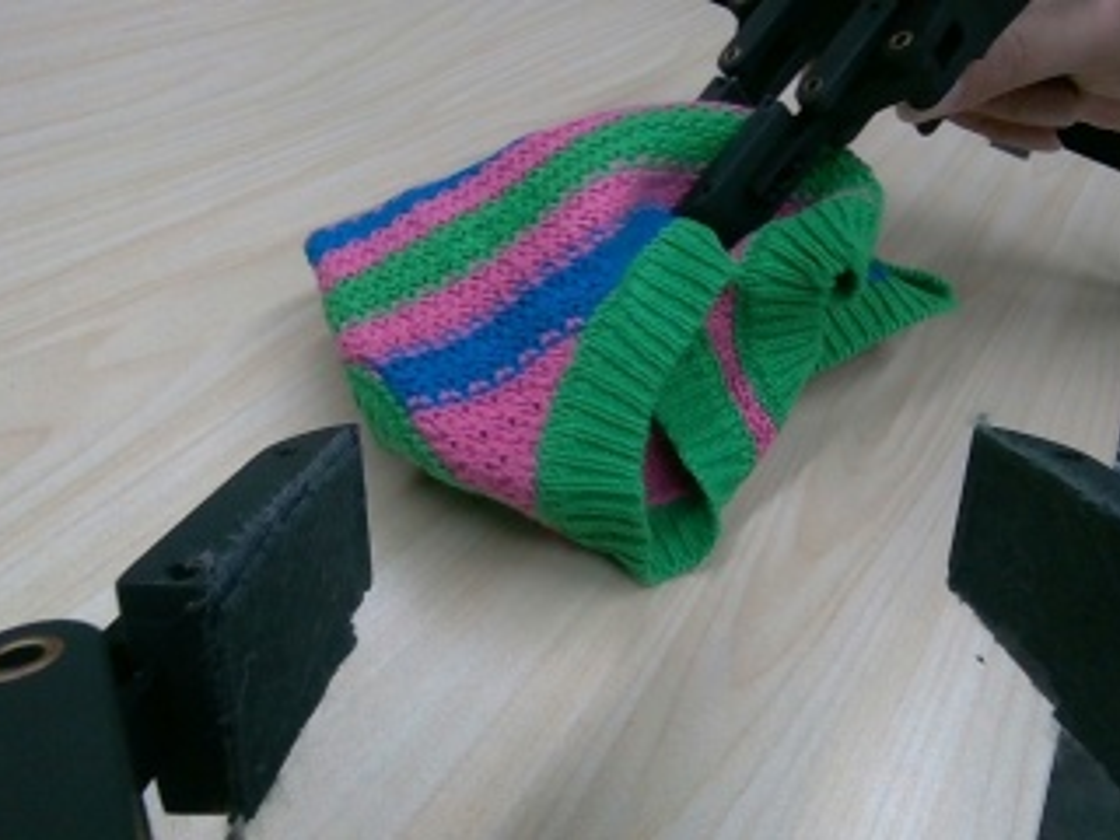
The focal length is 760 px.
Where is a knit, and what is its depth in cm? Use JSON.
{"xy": [582, 351], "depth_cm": 17.0}
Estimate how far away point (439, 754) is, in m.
0.15
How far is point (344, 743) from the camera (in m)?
0.15
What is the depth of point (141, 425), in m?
0.19
